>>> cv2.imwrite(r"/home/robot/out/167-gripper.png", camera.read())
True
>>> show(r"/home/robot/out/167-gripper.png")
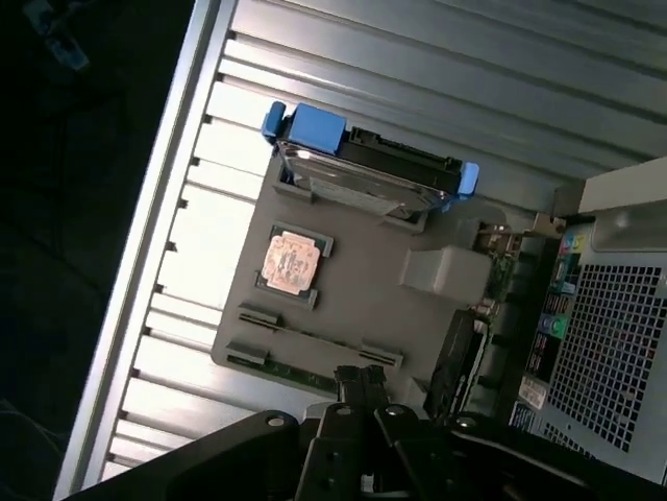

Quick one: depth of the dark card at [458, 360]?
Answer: 29.8 cm.
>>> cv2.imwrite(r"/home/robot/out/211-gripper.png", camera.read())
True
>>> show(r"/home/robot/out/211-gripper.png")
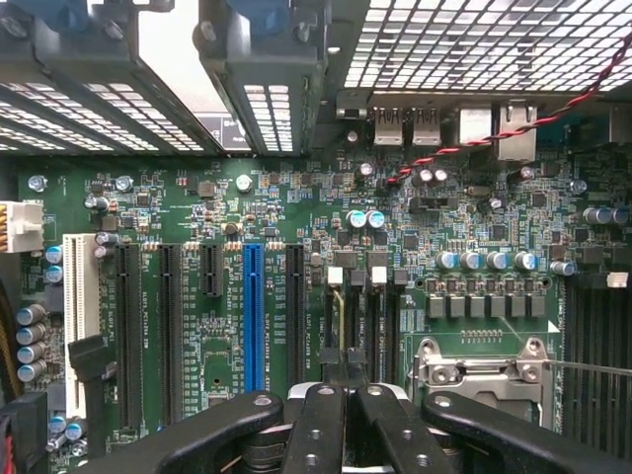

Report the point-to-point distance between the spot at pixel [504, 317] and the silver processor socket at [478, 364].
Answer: 2.8 cm.
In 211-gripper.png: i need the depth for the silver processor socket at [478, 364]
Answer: 19.4 cm.
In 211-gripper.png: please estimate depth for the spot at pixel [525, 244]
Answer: 19.9 cm.
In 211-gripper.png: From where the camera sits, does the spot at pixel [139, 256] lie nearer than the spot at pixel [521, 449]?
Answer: Nope.
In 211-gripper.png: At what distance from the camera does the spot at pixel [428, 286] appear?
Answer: 19.7 cm.
